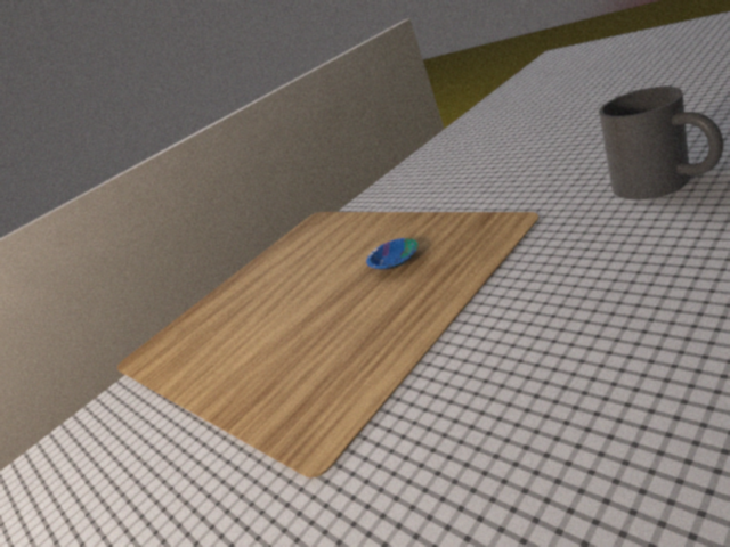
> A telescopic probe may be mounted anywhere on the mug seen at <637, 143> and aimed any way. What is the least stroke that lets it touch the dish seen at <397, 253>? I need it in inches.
7.5
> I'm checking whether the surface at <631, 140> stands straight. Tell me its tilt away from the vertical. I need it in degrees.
0
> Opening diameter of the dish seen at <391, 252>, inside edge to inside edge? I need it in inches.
1.9
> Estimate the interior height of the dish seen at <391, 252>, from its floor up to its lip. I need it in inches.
0.3
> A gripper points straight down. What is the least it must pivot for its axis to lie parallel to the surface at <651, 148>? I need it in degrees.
0
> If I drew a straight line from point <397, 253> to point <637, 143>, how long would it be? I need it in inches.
9.5
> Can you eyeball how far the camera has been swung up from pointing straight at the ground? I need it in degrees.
63
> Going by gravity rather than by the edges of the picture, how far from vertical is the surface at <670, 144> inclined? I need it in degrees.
0
